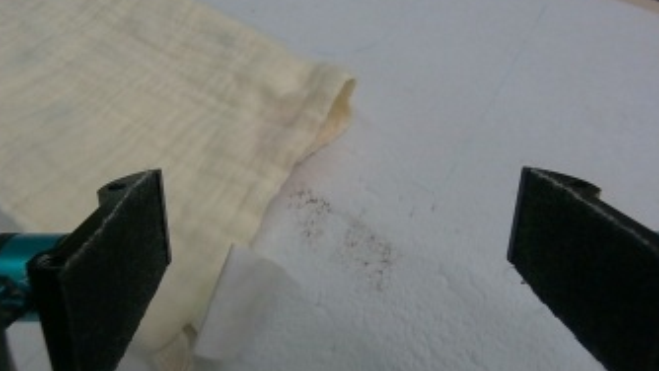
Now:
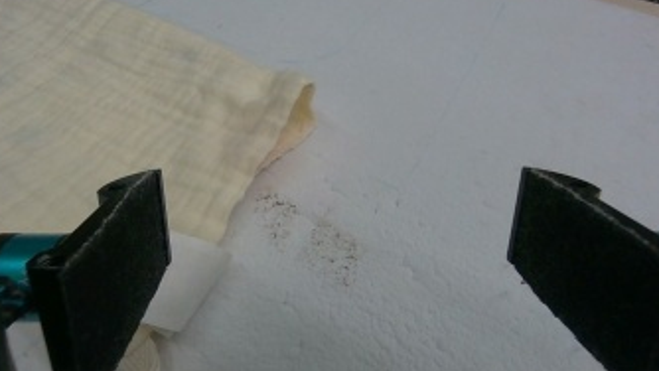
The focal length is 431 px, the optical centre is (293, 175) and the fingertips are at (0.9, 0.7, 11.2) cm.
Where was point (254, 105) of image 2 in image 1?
[292, 97]
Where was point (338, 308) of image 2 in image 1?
[371, 314]
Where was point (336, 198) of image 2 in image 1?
[371, 199]
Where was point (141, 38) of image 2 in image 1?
[175, 18]
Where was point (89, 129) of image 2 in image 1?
[121, 110]
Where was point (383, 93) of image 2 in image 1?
[421, 92]
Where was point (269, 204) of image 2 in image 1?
[302, 200]
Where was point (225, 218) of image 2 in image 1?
[260, 213]
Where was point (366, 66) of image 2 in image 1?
[403, 62]
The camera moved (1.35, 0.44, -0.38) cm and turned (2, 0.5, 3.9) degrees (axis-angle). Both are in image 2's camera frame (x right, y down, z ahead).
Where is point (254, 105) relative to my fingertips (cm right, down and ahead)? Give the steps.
Match in image 1: (292, 97)
Lens distortion: small
Corrected for the turn = (292, 97) rotated by (-2, -0.5, -3.9) degrees = (283, 113)
Disparity in x = 283 - 254 = 29 px
Pixels from centre = 283 - 293 = -10 px
Depth = (focal length * move right - pixels from centre * move ahead) / disparity = (431 * 1.35 - (-10) * (-0.38)) / 29 = (581.85 - 3.8) / 29 = 578.05 / 29 = 19.9 cm
Right of the camera = (x - centre x) * depth / focal length = (254 - 293) * 19.9 / 431 = -1.8 cm
Down from the camera = (y - centre y) * depth / focal length = (105 - 175) * 19.9 / 431 = -3.2 cm
From the fingertips = (right, down, depth) - fingertips = (-1.8, -3.2, 19.9) - (0.9, 0.7, 11.2) = (-2.7, -3.9, 8.7) cm
Between the fingers? no
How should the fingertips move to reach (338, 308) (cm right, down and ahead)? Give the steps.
Match in image 1: (371, 314)
Lens distortion: small
Corrected for the turn = (371, 314) rotated by (-2, -0.5, -3.9) degrees = (378, 325)
Disparity in x = 378 - 338 = 40 px
Pixels from centre = 378 - 293 = 85 px
Depth = (focal length * move right - pixels from centre * move ahead) / disparity = (431 * 1.35 - 85 * (-0.38)) / 40 = (581.85 - (-32.3)) / 40 = 614.15 / 40 = 15.4 cm
Right of the camera = (x - centre x) * depth / focal length = (338 - 293) * 15.4 / 431 = 1.6 cm
Down from the camera = (y - centre y) * depth / focal length = (308 - 175) * 15.4 / 431 = 4.8 cm
From the fingertips = (right, down, depth) - fingertips = (1.6, 4.8, 15.4) - (0.9, 0.7, 11.2) = (0.7, 4.1, 4.2) cm
Between the fingers? no
